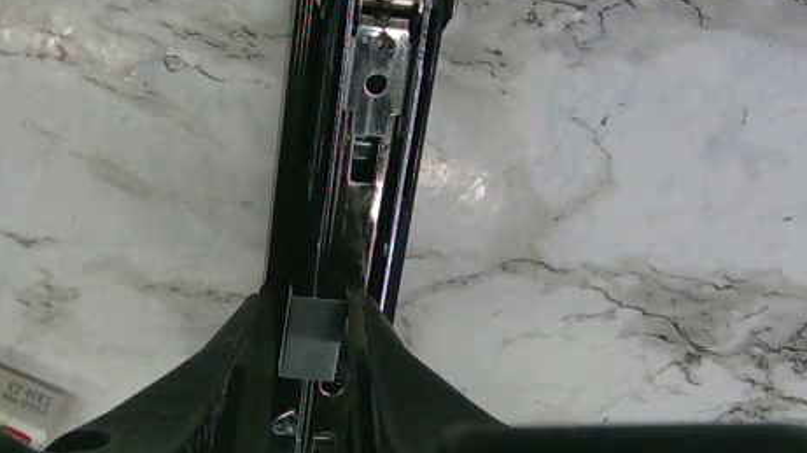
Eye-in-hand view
Measured from the camera, the staples is 15.5 cm away.
To bring the tool in line with the stapler, nudge it right.
Counting only the direction the gripper points, the stapler is ahead of the jaw tips by 2.6 cm.
